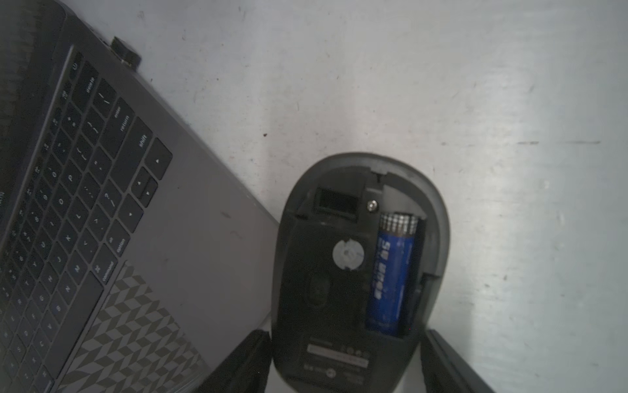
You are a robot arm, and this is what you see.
[request] How big is the gap between the gripper tips and the mouse located at (326, 289)?
[reply] 2.5 cm
